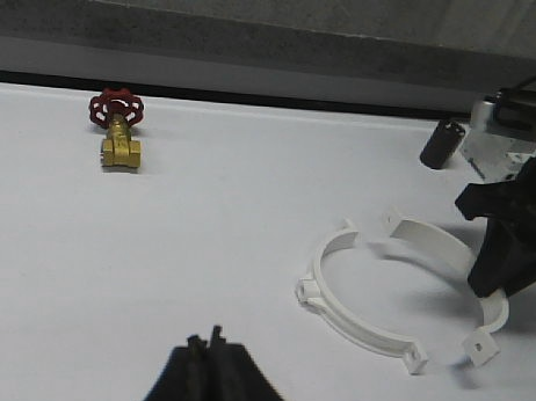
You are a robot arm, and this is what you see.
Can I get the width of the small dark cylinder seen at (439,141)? about 1.2 inches
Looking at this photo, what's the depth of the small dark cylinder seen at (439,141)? about 24.1 inches
